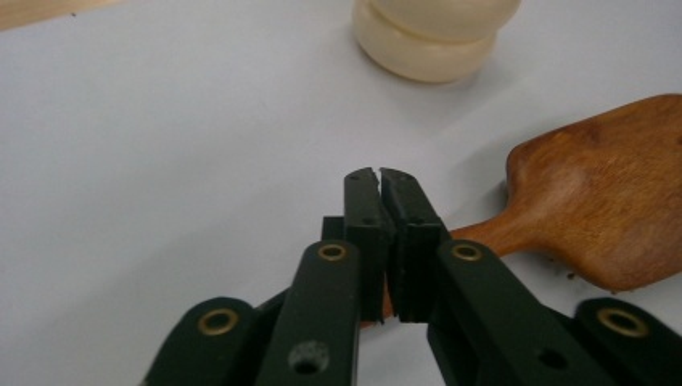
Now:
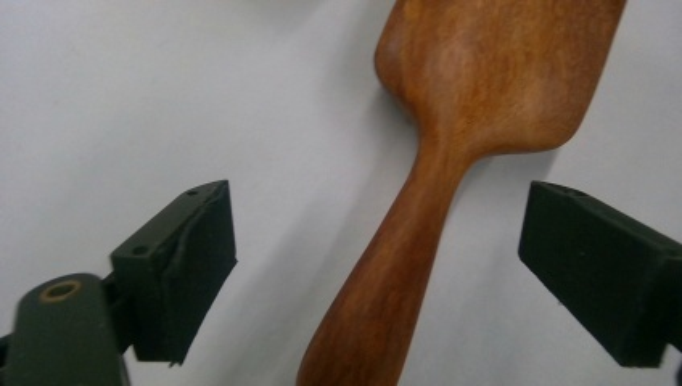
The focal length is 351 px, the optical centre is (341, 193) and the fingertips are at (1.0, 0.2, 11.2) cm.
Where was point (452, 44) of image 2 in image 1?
[572, 169]
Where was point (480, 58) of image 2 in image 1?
[585, 189]
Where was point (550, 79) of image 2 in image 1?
[631, 237]
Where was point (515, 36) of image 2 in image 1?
[623, 193]
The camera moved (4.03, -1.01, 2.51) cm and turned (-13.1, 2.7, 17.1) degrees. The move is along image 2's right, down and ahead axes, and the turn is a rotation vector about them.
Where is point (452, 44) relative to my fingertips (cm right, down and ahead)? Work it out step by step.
In image 1: (572, 169)
Lens distortion: small
Corrected for the turn = (572, 169) rotated by (13.1, -2.7, -17.1) degrees = (533, 20)
Shift in x = 533 - 452 = 81 px
Pixels from centre = 533 - 341 = 192 px
Depth = (focal length * move right - pixels from centre * move ahead) / shift = (351 * 4.03 - 192 * 2.51) / 81 = (1414.53 - 481.92) / 81 = 932.61 / 81 = 11.5 cm
Right of the camera = (x - centre x) * depth / focal length = (452 - 341) * 11.5 / 351 = 3.6 cm
Down from the camera = (y - centre y) * depth / focal length = (44 - 193) * 11.5 / 351 = -4.9 cm
Offset = (right, down, depth) - fingertips = (3.6, -4.9, 11.5) - (1.0, 0.2, 11.2) = (2.6, -5.1, 0.3) cm
Would the fingertips close on that exact spot? no
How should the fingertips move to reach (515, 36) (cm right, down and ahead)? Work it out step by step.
In image 1: (623, 193)
Lens distortion: small
Corrected for the turn = (623, 193) rotated by (13.1, -2.7, -17.1) degrees = (586, 31)
Shift in x = 586 - 515 = 71 px
Pixels from centre = 586 - 341 = 245 px
Depth = (focal length * move right - pixels from centre * move ahead) / shift = (351 * 4.03 - 245 * 2.51) / 71 = (1414.53 - 614.95) / 71 = 799.58 / 71 = 11.3 cm
Right of the camera = (x - centre x) * depth / focal length = (515 - 341) * 11.3 / 351 = 5.6 cm
Down from the camera = (y - centre y) * depth / focal length = (36 - 193) * 11.3 / 351 = -5.1 cm
Offset = (right, down, depth) - fingertips = (5.6, -5.1, 11.3) - (1.0, 0.2, 11.2) = (4.6, -5.3, 0.1) cm
Would the fingertips close on that exact spot? no
